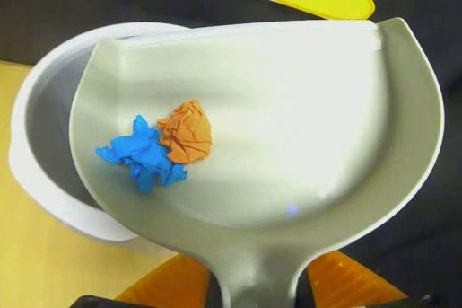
Quick one: tapping the crumpled blue paper ball at (137, 154) to move it nearer the pale grey plastic dustpan. right or left side, as seen in the image? -> left
Dragging the mouse pointer from the pale grey plastic dustpan to the crumpled blue paper ball at (137, 154) in this image, which way would it move, left or right? -> left
